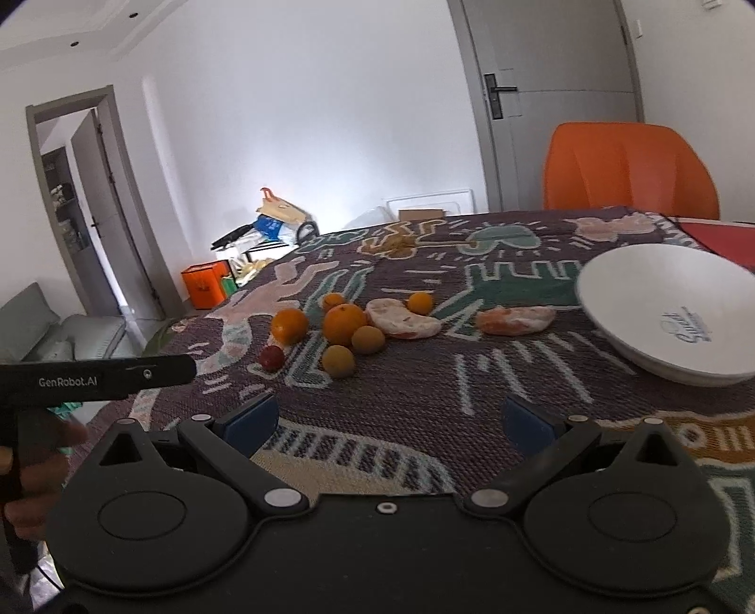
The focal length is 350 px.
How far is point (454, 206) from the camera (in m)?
1.757
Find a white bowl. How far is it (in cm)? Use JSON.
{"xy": [675, 310], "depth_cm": 24.4}
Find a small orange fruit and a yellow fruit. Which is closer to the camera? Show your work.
Small orange fruit: pixel (289, 325), depth ≈ 34.1 cm
Yellow fruit: pixel (339, 363), depth ≈ 28.3 cm
Comparison: 28.3 < 34.1
Closer to the camera: yellow fruit
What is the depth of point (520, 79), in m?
1.330
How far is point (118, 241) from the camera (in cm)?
230.9
